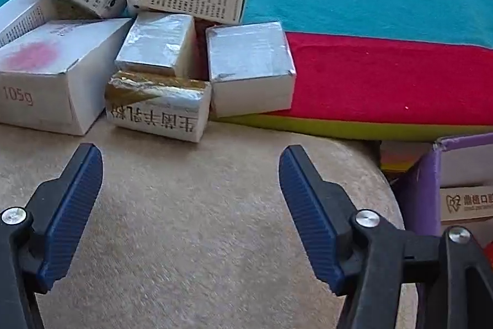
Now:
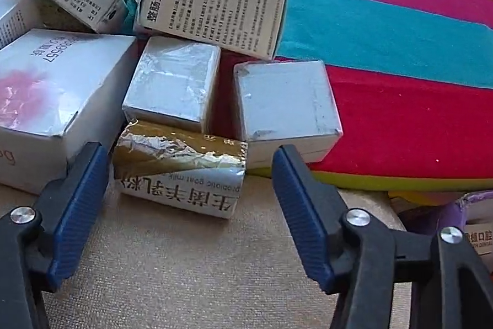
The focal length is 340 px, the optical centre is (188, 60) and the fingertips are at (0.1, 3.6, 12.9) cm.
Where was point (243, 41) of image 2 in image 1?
[212, 10]
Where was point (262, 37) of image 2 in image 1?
[228, 6]
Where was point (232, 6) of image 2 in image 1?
out of view
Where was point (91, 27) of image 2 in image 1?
[96, 13]
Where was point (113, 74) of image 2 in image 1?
[109, 40]
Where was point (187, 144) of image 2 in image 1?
[161, 82]
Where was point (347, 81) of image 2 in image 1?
[317, 44]
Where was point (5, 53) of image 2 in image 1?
[28, 35]
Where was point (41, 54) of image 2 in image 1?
[56, 32]
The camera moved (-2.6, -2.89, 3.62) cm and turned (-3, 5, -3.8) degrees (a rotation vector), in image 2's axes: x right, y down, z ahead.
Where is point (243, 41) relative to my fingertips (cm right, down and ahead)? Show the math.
Match in image 1: (212, 10)
Lens distortion: small
Without the rotation = (212, 10) rotated by (3, -5, 3.8) degrees = (186, -7)
Disparity in x = 186 - 243 = -57 px
Pixels from centre = 186 - 188 = -2 px
Depth = (focal length * move right - pixels from centre * move ahead) / disparity = (340 * (-2.6) - (-2) * 3.62) / (-57) = (-884 - (-7.24)) / (-57) = -876.76 / (-57) = 15.4 cm
Right of the camera = (x - centre x) * depth / focal length = (243 - 188) * 15.4 / 340 = 2.5 cm
Down from the camera = (y - centre y) * depth / focal length = (41 - 60) * 15.4 / 340 = -0.9 cm
Offset = (right, down, depth) - fingertips = (2.5, -0.9, 15.4) - (0.1, 3.6, 12.9) = (2.4, -4.5, 2.5) cm
Between the fingers? no
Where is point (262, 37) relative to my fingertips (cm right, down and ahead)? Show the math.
Match in image 1: (228, 6)
Lens distortion: small
Without the rotation = (228, 6) rotated by (3, -5, 3.8) degrees = (202, -10)
Disparity in x = 202 - 262 = -60 px
Pixels from centre = 202 - 188 = 14 px
Depth = (focal length * move right - pixels from centre * move ahead) / disparity = (340 * (-2.6) - 14 * 3.62) / (-60) = (-884 - 50.68) / (-60) = -934.68 / (-60) = 15.6 cm
Right of the camera = (x - centre x) * depth / focal length = (262 - 188) * 15.6 / 340 = 3.4 cm
Down from the camera = (y - centre y) * depth / focal length = (37 - 60) * 15.6 / 340 = -1.1 cm
Offset = (right, down, depth) - fingertips = (3.4, -1.1, 15.6) - (0.1, 3.6, 12.9) = (3.3, -4.7, 2.7) cm
Between the fingers? no
